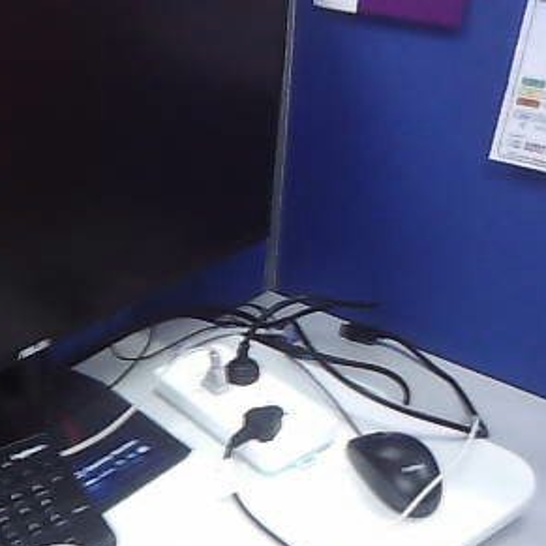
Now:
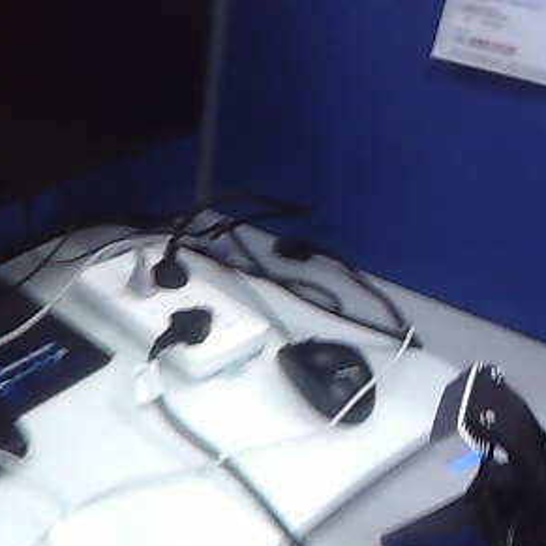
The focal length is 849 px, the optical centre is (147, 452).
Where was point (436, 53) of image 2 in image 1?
[493, 156]
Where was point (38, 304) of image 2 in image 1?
[122, 407]
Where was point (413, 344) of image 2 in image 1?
[479, 434]
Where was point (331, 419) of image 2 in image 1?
[399, 514]
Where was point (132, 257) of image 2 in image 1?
[207, 357]
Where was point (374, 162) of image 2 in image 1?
[436, 255]
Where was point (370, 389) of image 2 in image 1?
[437, 484]
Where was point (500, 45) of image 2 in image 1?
out of view
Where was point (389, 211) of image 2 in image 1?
[452, 299]
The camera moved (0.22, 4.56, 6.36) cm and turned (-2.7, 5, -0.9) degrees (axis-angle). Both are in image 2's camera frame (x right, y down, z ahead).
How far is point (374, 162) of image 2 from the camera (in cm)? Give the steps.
Same point in image 1: (436, 255)
Lens distortion: small
Without the rotation = (436, 255) rotated by (2.7, -5, 0.9) degrees = (362, 222)
Disparity in y = 222 - 162 = 60 px
Pixels from centre = 222 - 452 = -230 px
Depth = (focal length * move down - pixels from centre * move ahead) / disparity = (849 * 4.56 - (-230) * 6.36) / 60 = (3871.44 - (-1462.8)) / 60 = 5334.24 / 60 = 88.9 cm
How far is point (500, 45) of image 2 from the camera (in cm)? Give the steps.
Same point in image 1: out of view, so can't triangulate
Estimated depth ~ 76.8 cm
